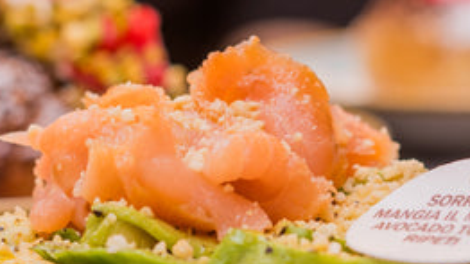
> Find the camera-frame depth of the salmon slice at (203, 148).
0.428 m.
